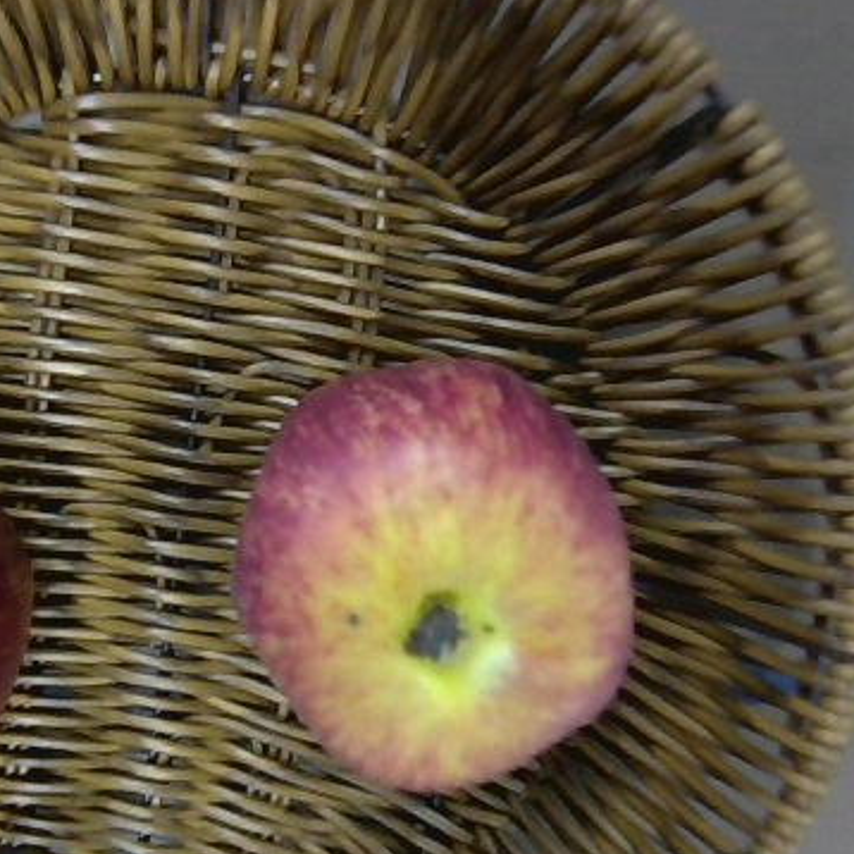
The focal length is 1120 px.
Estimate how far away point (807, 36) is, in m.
0.22
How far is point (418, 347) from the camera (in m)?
0.23
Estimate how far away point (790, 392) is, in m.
0.20
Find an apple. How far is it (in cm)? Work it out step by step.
Pixel: (437, 576)
Edges: (317, 390), (547, 747)
Apparent size = sqrt((547 - 317)^2 + (747 - 390)^2) = 425 px
Physical size: about 7.1 cm
Depth = focal length * physical size / apparent size = 1120 * 7.1 / 425 = 18.7 cm
